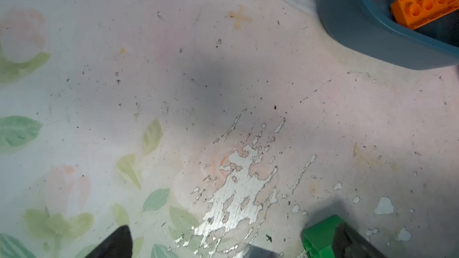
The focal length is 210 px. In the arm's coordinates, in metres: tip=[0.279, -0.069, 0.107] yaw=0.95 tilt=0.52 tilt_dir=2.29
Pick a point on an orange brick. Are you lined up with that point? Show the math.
Orange brick: pixel (433, 1)
Spot straight below the gripper: (216, 175)
Error right in the picture ≈ 0.212 m
Error up in the picture ≈ 0.157 m
Picture right, in the arm's axes = (cos(yaw), sin(yaw)) = (cos(0.95), sin(0.95)) = (0.582, 0.813)
Picture up, in the arm's axes = (-sin(yaw), cos(yaw)) = (-0.813, 0.582)
Move = error right × picture right + error up × picture up = 0.212 × (0.582, 0.813) + 0.157 × (-0.813, 0.582) = (-0.004, 0.264) m
Goal = tip + move = (0.279, -0.069) + (-0.004, 0.264) = (0.275, 0.195) m
Length of the move = √((-0.004)² + 0.264²) = 0.264 m
Lined up (within 0.02 m)? 0.264 ≥ 0.02, so no
